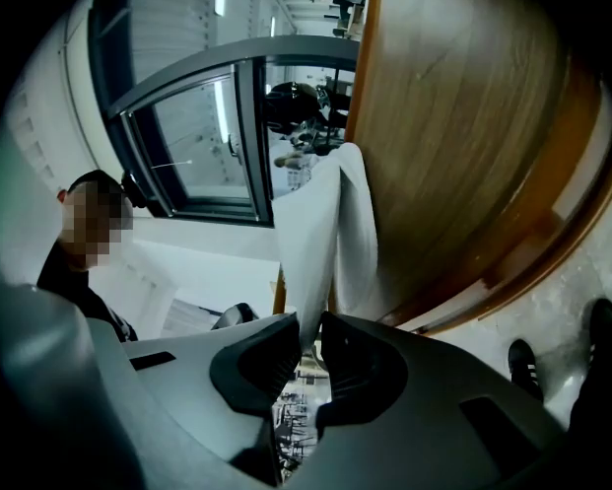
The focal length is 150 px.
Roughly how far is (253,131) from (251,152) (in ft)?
0.331

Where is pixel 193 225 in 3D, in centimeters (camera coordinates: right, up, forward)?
(-83.1, 14.1, 94.9)

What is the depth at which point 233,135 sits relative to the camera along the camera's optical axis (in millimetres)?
593

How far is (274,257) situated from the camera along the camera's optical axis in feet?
2.767

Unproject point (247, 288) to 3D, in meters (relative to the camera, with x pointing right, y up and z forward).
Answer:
(-0.519, -0.389, 1.259)

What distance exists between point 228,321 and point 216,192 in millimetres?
1126

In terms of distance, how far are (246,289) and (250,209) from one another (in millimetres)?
735

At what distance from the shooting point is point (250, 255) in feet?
2.762

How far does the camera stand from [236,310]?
0.472 ft

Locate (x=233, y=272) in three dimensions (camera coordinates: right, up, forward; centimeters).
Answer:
(-53.3, -20.3, 102.2)

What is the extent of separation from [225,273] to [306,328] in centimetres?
114.9

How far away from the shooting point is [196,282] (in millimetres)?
1361

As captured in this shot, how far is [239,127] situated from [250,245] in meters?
0.633

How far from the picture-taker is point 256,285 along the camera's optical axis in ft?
3.849

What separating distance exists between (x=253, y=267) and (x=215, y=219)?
46.0cm

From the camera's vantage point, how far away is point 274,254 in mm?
855

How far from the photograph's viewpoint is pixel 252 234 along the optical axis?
3.060 feet

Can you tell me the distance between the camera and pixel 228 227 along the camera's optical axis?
0.954 meters

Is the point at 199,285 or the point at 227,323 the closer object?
the point at 227,323
